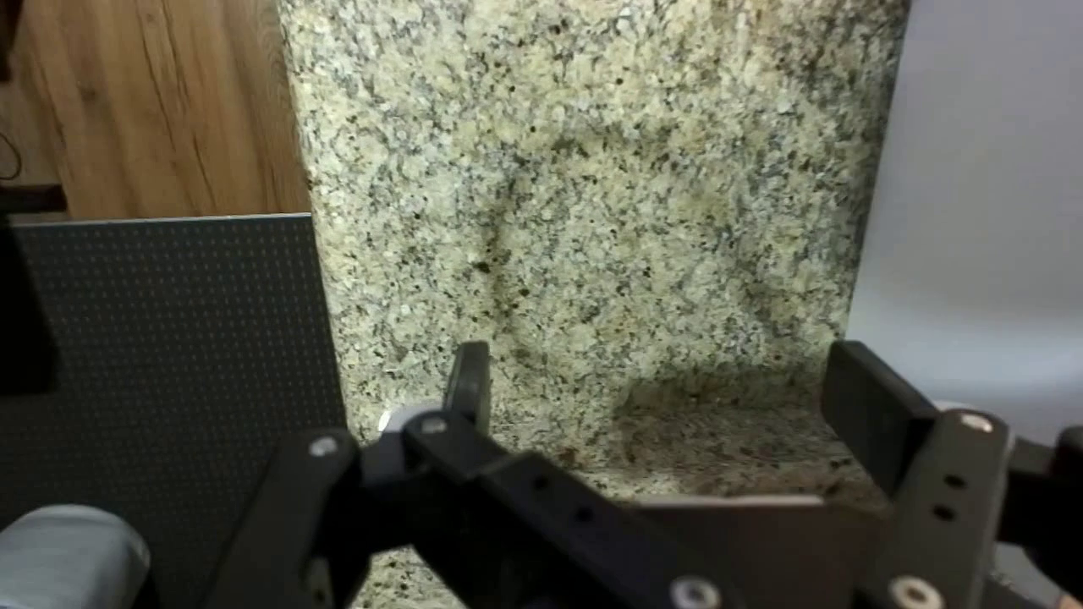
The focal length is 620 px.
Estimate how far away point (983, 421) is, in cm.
11.7
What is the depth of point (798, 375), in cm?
58.7
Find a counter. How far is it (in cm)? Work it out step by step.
Location: (592, 254)
Edge pixels: (319, 253), (857, 253)
Size in pixels = 857 - 319 = 538 px
True size ≈ 45.6 cm
Distance from the camera = focal length · true size / size in pixels = 620 · 45.6 / 538 = 52.6 cm
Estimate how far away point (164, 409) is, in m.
1.458
